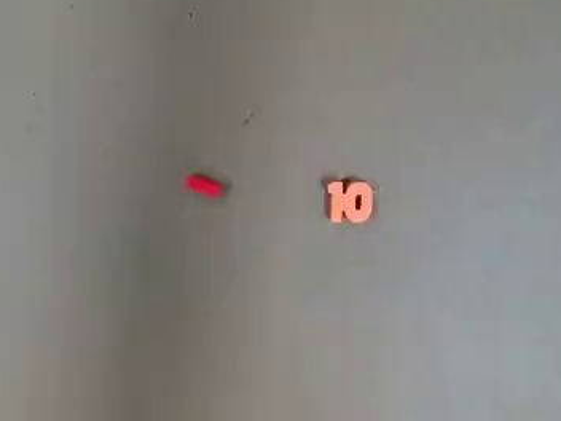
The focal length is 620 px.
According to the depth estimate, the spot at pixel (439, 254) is 593 mm from the camera.
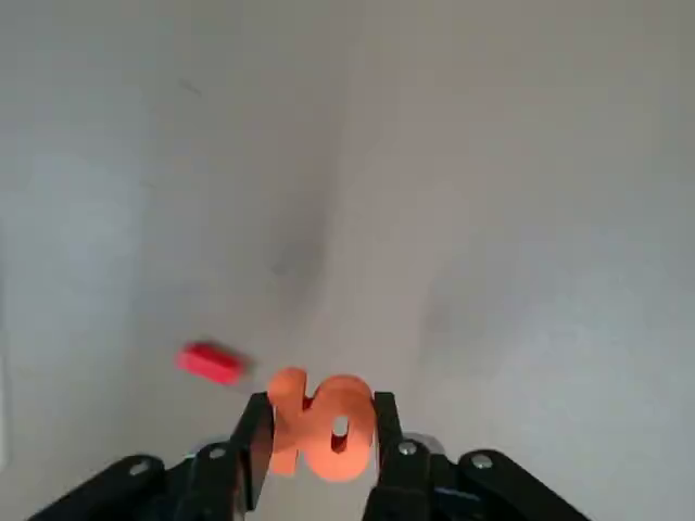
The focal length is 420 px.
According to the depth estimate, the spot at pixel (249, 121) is 212 mm from the camera.
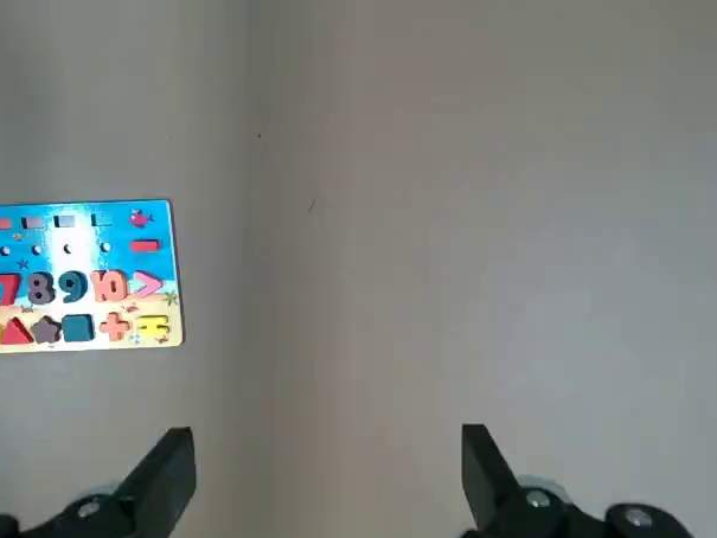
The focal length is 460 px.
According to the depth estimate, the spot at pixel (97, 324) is 559 mm from the camera.
